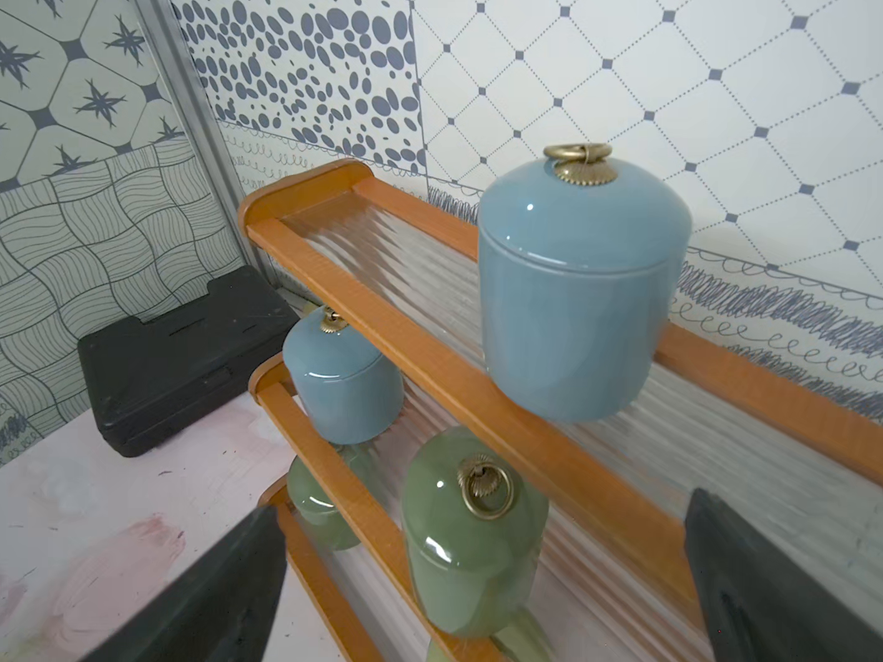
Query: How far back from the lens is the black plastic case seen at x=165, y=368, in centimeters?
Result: The depth is 50.3 centimeters.
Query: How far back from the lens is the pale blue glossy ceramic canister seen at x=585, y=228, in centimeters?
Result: The depth is 13.0 centimeters.
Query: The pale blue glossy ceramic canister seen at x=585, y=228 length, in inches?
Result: About 3.7 inches.
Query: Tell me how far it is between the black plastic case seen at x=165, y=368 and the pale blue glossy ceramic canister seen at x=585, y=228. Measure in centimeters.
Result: About 56.7 centimeters.
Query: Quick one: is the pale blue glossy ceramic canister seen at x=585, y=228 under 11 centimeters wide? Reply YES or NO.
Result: YES.
